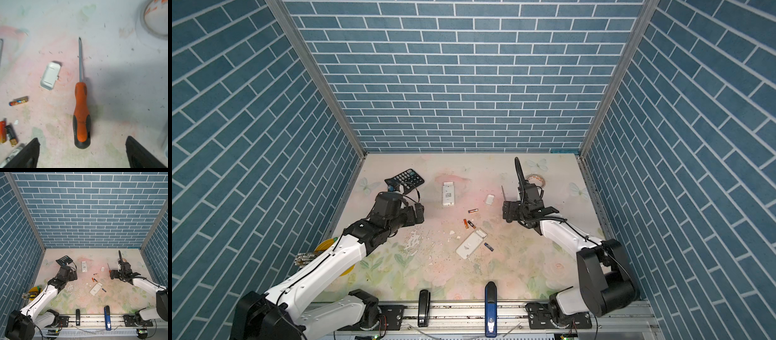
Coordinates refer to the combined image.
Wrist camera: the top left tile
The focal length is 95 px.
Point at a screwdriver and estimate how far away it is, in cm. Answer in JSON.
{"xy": [81, 110], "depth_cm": 14.8}
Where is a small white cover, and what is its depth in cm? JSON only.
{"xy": [50, 75], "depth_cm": 21.0}
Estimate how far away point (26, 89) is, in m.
0.22
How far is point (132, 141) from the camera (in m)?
0.08
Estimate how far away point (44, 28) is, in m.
0.24
